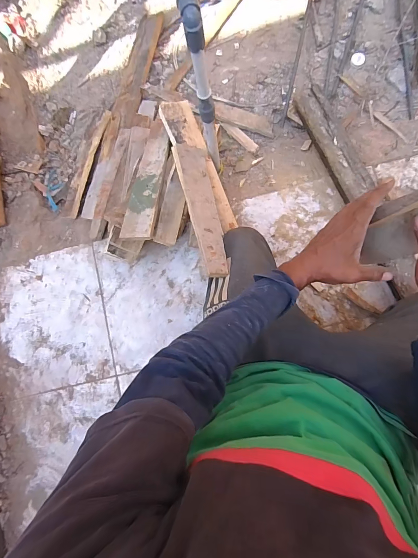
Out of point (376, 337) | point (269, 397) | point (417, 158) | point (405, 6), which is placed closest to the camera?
point (269, 397)

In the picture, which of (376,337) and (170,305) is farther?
(170,305)

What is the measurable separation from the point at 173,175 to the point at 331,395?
599 mm

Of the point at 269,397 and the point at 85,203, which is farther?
the point at 85,203

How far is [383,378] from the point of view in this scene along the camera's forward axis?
470 mm

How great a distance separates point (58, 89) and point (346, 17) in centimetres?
95.8

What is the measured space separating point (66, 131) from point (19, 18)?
44.6 centimetres

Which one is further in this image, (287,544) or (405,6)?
(405,6)

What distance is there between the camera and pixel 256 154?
88.5 cm

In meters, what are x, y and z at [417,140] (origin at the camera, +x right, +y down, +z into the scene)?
(0.561, -0.372, 0.800)

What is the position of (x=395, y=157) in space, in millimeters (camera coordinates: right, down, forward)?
(500, -327, 798)

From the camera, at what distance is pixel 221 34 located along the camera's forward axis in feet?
3.180

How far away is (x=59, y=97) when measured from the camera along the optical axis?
100.8cm

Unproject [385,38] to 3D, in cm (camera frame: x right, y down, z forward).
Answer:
(53.6, -73.1, 90.5)

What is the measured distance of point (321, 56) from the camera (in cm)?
91.3

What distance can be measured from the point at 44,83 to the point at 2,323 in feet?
2.653

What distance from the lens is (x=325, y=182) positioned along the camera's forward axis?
0.813m

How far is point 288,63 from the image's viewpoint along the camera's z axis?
3.021 feet

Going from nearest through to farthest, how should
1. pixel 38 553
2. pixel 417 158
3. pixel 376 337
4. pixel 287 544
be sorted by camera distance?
pixel 38 553 < pixel 287 544 < pixel 376 337 < pixel 417 158

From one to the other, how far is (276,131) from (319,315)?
56.2 cm

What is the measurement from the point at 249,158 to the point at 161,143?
26.2 cm

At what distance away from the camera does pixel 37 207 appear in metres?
0.916

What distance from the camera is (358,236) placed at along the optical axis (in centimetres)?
39.1
